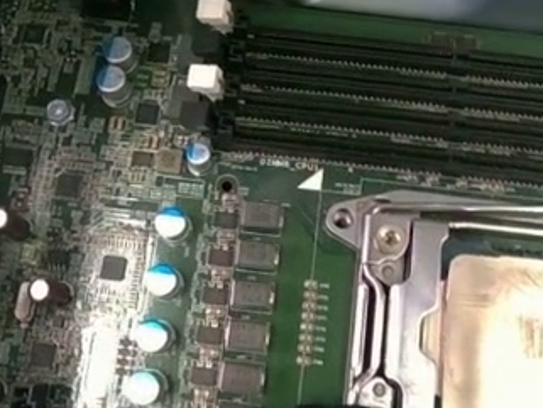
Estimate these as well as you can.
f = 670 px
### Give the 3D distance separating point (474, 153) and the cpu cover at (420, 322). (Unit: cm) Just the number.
4.9

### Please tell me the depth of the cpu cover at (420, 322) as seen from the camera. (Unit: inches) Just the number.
6.7

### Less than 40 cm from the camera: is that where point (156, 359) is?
Yes.

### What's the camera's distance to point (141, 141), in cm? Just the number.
18.7

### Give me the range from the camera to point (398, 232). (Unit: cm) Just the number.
17.4

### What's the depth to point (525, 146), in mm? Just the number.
185

